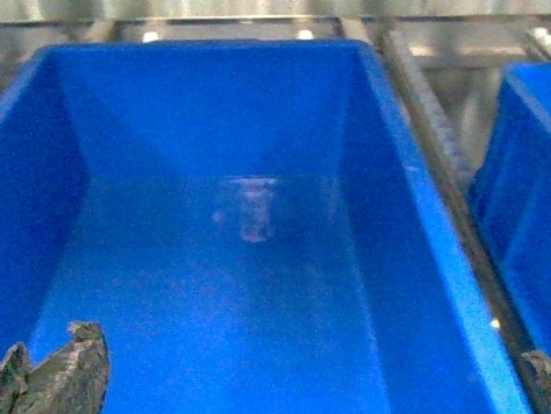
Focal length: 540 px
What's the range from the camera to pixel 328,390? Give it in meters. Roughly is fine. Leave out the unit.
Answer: 0.46
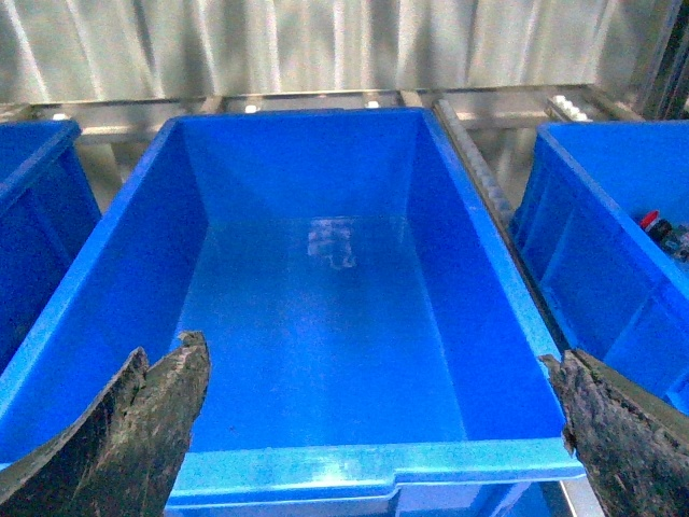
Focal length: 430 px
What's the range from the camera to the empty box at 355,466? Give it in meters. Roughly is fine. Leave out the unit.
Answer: 0.22
